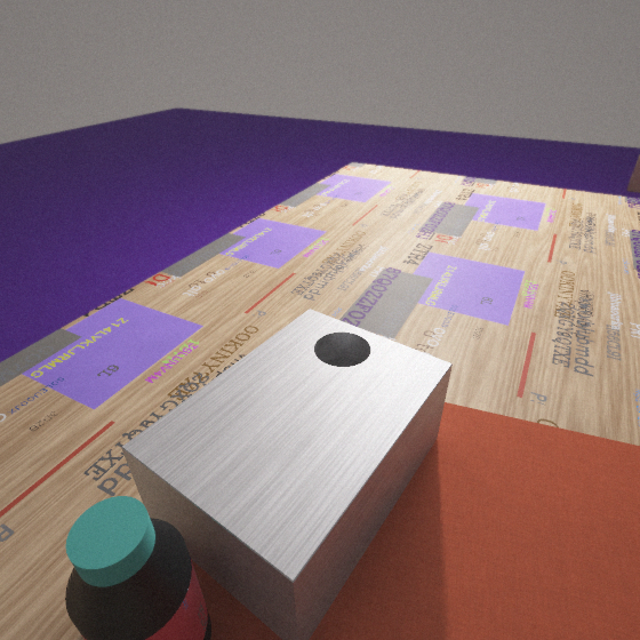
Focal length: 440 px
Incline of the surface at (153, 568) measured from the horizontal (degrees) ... 60
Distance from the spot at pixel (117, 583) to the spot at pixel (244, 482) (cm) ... 7.0
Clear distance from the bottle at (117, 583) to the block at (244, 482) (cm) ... 1.2
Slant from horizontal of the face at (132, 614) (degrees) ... 60
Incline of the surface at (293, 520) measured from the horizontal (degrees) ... 0
